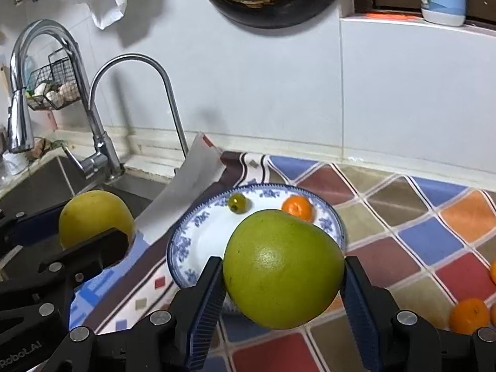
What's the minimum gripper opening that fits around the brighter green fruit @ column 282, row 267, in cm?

4.4 cm

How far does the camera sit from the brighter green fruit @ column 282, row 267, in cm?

9.3 cm

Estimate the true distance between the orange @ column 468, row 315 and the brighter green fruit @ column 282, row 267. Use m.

0.218 m

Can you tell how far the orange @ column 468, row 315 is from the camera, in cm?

20.0 cm

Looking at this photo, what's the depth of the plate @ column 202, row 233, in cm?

36.6 cm

